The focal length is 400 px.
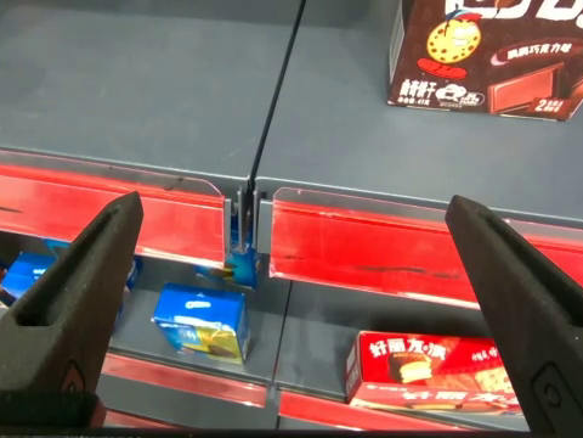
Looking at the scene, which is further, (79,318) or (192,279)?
(192,279)

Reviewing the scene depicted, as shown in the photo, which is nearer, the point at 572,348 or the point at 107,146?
the point at 572,348

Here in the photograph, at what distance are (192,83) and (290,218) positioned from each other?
0.108m

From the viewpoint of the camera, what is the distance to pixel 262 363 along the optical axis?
549 mm

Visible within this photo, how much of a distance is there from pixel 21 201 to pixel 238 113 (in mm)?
125

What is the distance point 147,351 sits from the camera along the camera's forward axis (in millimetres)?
557

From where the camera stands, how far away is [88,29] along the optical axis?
10.24 inches

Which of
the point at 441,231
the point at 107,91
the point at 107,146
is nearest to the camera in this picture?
the point at 441,231

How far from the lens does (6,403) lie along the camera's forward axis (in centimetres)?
5.6

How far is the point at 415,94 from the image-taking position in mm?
206

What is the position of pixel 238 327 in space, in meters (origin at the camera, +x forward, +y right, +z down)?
(0.461, -0.062, 0.127)

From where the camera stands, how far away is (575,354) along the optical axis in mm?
74

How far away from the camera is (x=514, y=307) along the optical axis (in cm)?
9.3

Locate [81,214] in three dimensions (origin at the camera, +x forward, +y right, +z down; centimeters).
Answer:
(20.3, -11.0, -0.2)

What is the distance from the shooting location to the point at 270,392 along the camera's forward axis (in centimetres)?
53.4

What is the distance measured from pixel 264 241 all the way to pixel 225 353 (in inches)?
14.41

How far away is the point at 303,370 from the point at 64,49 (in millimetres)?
463

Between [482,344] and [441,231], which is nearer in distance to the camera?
[441,231]

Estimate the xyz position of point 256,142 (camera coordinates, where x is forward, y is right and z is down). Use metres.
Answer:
(0.203, -0.018, -0.039)

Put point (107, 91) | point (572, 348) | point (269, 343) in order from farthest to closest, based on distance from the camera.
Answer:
1. point (269, 343)
2. point (107, 91)
3. point (572, 348)

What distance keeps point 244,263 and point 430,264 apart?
1.254 ft

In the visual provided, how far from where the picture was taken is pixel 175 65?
23.9 centimetres

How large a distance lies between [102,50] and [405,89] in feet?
0.618
